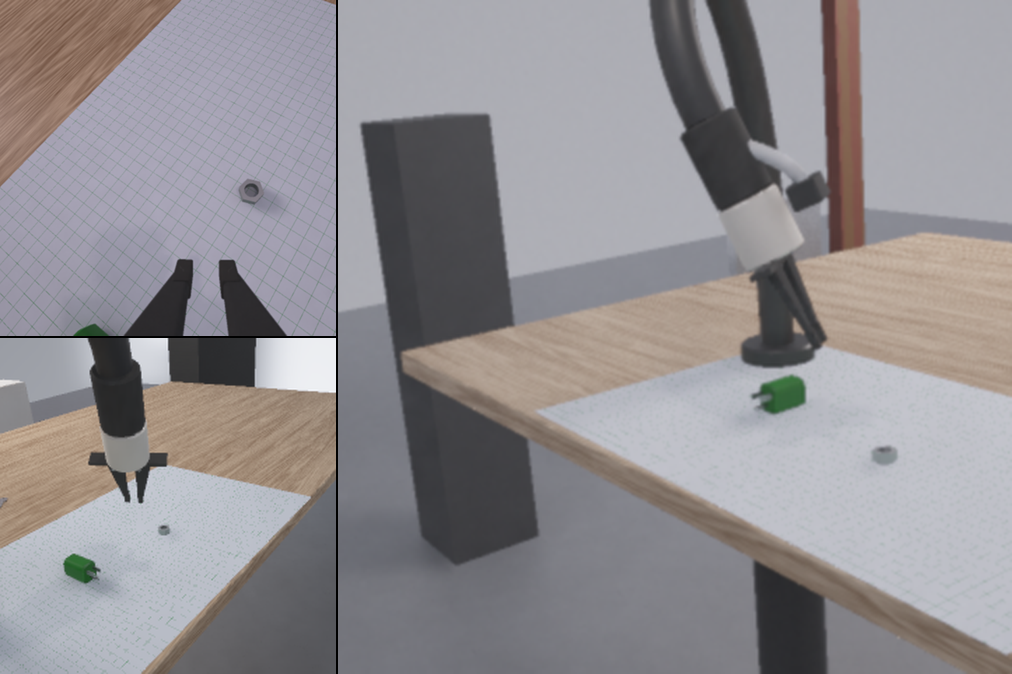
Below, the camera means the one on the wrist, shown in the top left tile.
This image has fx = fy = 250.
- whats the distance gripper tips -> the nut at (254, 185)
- The Euclidean distance from the gripper fingertips to the nut at (254, 185) is 11.8 cm.
